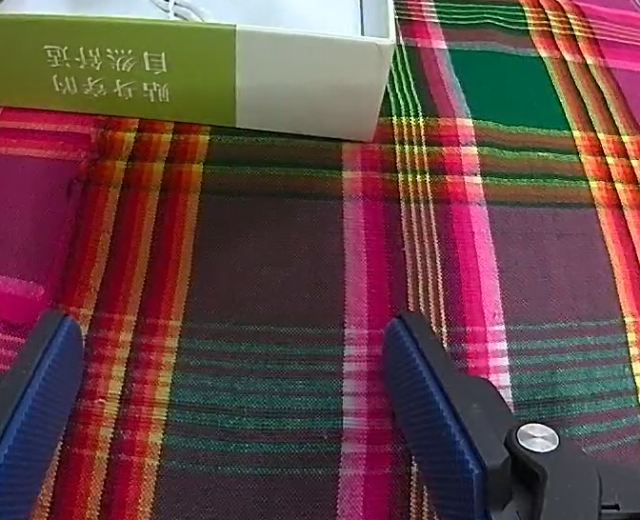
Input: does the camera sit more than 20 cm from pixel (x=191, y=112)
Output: no
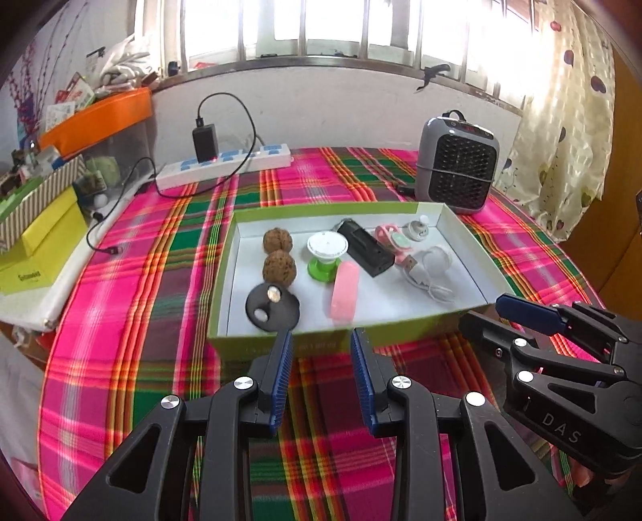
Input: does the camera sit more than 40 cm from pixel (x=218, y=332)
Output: no
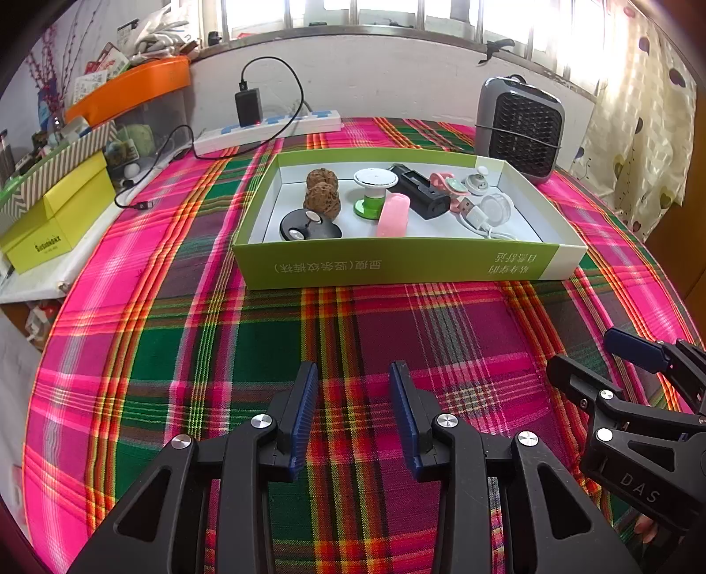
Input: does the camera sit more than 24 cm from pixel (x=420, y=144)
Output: yes
